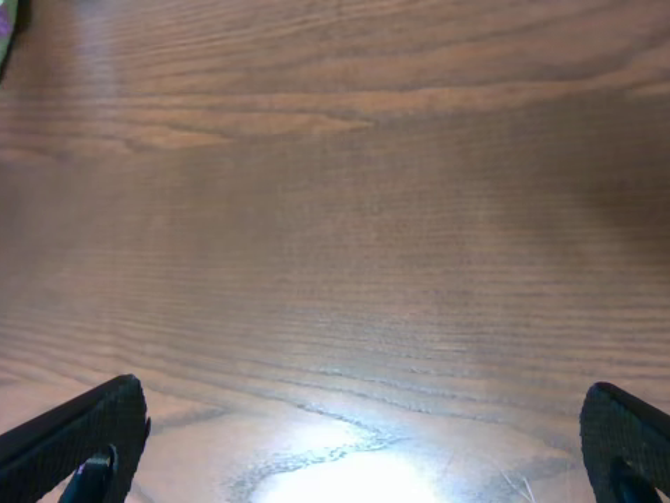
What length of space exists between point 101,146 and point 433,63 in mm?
274

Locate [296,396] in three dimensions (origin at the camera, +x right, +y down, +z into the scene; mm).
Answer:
(-22, 85, 267)

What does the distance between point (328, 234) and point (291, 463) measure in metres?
0.135

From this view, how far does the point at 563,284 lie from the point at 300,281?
14.8 cm

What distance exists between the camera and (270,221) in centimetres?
29.7

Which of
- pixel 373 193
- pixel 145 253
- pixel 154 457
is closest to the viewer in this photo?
pixel 373 193

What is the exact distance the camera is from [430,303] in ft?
0.803

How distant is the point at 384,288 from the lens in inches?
10.12

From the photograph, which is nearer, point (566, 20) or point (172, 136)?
point (566, 20)

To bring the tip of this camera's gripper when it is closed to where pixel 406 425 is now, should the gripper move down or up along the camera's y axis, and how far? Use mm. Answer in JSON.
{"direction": "down", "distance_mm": 58}

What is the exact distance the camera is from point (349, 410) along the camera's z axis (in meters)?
0.253

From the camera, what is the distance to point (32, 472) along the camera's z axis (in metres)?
0.067

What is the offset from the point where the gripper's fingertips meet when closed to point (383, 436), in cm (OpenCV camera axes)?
(2.1, 6.5, 14.8)

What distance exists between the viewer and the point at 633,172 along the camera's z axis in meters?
0.215

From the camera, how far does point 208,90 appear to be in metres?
0.341

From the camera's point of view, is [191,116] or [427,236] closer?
[427,236]

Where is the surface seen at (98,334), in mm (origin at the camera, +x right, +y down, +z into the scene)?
(-173, 61, 341)

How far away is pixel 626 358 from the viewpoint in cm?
20.3

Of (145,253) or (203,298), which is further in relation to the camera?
(145,253)

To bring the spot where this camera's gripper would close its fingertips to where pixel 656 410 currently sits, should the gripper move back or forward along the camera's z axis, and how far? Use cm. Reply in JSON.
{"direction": "back", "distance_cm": 2.0}

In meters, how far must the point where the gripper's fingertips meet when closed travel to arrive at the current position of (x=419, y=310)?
0.157

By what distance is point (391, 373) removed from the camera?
0.809ft

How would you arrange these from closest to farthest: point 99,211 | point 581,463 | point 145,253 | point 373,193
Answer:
point 581,463, point 373,193, point 145,253, point 99,211

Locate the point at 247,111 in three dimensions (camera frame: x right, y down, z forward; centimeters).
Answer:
(-6.1, -9.9, 32.2)

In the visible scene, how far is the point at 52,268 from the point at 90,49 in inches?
7.70

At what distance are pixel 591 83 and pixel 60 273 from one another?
394mm

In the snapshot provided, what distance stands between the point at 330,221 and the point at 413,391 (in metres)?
0.111
